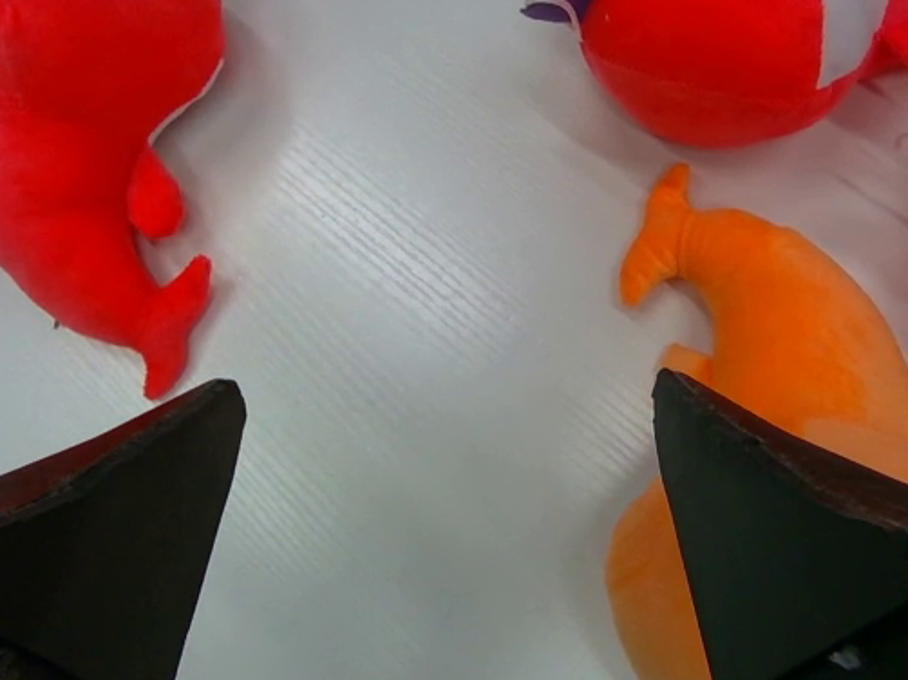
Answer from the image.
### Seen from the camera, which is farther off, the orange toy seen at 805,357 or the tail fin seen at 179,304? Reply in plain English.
Between the orange toy seen at 805,357 and the tail fin seen at 179,304, the more distant from the lens is the tail fin.

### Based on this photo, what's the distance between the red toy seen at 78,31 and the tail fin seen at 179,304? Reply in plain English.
The 3D distance between the red toy seen at 78,31 and the tail fin seen at 179,304 comes to 11.8 cm.

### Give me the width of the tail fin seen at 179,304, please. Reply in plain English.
To fit around the tail fin seen at 179,304, the fingers should spread 1.9 cm.

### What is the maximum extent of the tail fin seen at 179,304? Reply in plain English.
Physically, the tail fin seen at 179,304 is about 6.6 cm in length.

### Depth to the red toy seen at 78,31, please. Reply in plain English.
The red toy seen at 78,31 lies at roughly 27.7 cm from the camera.

